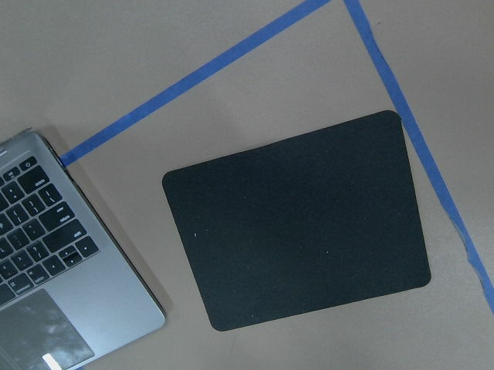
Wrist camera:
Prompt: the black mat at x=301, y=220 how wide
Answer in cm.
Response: 20.8

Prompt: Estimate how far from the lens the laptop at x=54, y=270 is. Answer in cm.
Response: 33.3

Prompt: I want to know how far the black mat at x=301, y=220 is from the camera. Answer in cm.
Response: 31.4

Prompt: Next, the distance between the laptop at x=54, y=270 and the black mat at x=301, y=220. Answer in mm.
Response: 234

